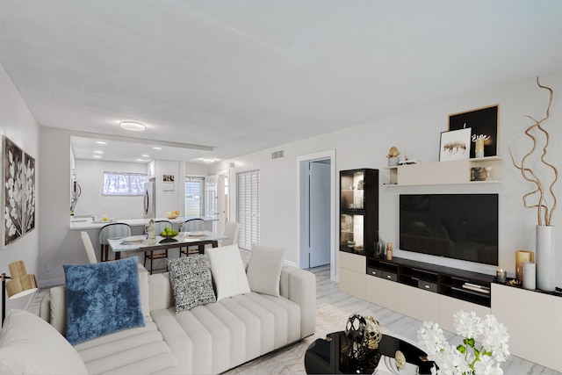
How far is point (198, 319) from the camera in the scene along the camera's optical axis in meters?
2.21

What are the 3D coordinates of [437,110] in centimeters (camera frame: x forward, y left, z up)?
(332, -193, 95)

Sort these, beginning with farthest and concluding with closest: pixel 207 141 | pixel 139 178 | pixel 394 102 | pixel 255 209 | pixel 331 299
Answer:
pixel 139 178 → pixel 255 209 → pixel 207 141 → pixel 331 299 → pixel 394 102

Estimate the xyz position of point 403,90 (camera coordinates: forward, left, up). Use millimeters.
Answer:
(2850, -1291, 1028)

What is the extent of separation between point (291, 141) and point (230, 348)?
4050 mm

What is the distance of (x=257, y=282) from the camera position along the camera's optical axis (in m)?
2.80

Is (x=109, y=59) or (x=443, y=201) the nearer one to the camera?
(x=109, y=59)

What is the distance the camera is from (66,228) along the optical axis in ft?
14.7

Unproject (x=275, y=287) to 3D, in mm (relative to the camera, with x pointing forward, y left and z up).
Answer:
(2701, 57, -1000)

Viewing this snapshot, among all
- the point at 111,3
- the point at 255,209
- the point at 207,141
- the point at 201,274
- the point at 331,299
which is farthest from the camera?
the point at 255,209

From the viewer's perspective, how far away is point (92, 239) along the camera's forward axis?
188 inches

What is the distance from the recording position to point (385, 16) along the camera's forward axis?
5.48 feet

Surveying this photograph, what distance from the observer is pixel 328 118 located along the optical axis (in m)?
3.86

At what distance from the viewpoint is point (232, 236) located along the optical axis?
493cm

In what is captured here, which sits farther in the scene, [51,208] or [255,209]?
[255,209]

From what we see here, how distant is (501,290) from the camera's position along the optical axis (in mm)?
2549

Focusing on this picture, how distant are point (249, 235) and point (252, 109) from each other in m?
4.33

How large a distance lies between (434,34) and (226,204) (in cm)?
689

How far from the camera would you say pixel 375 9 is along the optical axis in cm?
160

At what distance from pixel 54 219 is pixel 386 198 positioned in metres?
5.22

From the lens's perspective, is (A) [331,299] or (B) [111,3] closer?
(B) [111,3]

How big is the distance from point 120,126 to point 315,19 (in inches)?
150

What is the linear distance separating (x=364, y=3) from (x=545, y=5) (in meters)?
1.08
